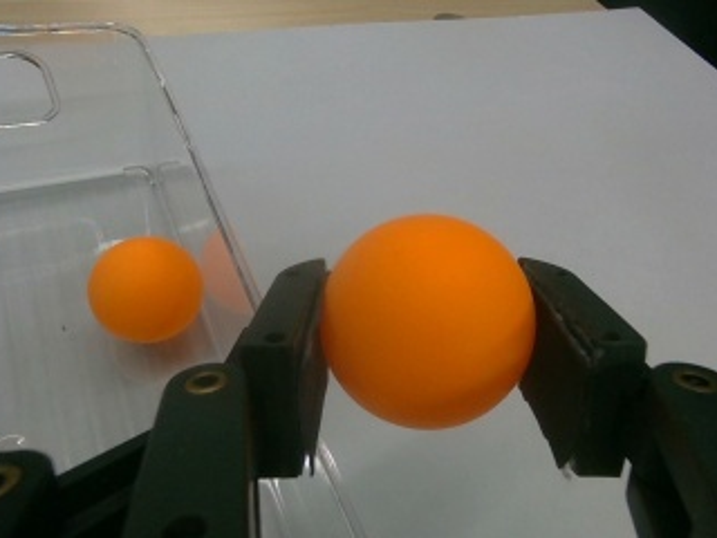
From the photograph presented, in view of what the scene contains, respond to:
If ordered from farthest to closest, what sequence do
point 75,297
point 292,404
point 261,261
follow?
point 261,261, point 75,297, point 292,404

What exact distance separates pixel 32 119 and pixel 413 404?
0.884ft

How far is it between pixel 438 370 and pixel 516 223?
24.3cm

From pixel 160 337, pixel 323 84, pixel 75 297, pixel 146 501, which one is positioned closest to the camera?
pixel 146 501

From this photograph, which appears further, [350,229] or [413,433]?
[350,229]

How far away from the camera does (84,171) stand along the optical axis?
0.796 feet

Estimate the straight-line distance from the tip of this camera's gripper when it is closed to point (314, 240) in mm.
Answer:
144

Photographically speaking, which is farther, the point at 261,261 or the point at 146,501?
the point at 261,261

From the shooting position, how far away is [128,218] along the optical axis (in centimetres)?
23.2

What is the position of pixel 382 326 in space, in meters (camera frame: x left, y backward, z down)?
(-0.003, -0.071, 0.008)

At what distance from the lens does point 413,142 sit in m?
0.313

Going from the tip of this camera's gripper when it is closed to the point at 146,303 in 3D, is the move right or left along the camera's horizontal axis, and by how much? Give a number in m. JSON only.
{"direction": "left", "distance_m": 0.088}

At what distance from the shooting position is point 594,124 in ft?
1.237

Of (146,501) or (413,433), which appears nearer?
(146,501)

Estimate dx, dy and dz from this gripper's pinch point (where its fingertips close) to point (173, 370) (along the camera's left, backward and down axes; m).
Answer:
(0.087, -0.084, 0.033)

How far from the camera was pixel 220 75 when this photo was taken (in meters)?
0.307

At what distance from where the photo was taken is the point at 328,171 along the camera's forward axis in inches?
11.08

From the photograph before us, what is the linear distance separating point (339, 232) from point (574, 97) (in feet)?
0.858

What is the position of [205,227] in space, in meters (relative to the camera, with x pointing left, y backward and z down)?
(0.075, -0.240, -0.020)

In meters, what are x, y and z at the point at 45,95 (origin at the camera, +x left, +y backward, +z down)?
(0.168, -0.265, -0.093)

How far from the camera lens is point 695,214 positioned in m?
0.341

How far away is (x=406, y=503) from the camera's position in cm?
18.9

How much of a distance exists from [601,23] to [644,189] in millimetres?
245

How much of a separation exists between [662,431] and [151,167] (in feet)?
0.835

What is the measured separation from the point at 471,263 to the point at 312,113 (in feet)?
0.847

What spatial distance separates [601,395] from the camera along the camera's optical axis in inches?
2.47

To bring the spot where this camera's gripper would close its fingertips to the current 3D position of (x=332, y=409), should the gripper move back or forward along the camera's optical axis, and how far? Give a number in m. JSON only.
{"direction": "forward", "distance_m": 0.091}
